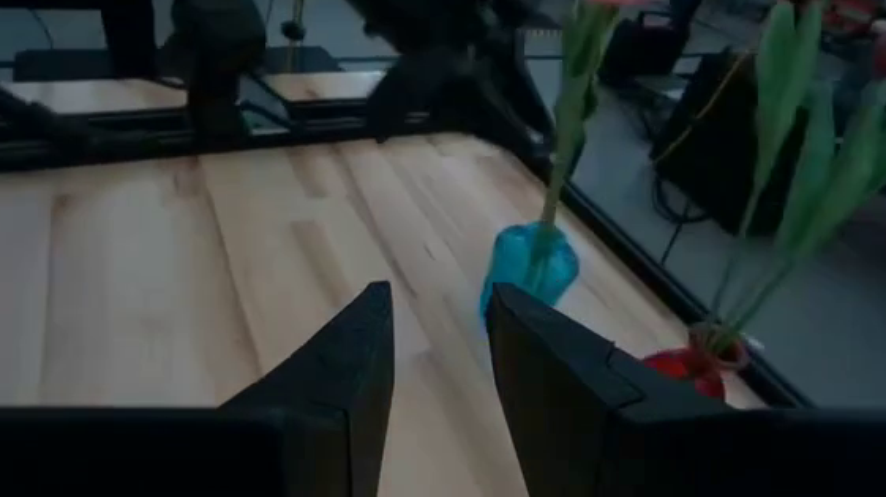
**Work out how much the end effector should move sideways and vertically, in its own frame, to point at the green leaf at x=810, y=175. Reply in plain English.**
You'd move 229 millimetres to the right and 26 millimetres down.

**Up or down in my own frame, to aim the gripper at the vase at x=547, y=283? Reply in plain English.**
In the end effector's frame, the vertical direction toward the vase at x=547, y=283 is down.

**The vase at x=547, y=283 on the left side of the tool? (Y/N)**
N

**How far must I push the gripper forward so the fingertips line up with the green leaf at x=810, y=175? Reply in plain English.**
Around 186 millimetres to go.

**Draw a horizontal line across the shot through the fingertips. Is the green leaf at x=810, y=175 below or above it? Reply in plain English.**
The green leaf at x=810, y=175 appears above the fingertips in the shot.

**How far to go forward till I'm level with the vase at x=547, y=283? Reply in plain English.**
The vase at x=547, y=283: 264 millimetres.

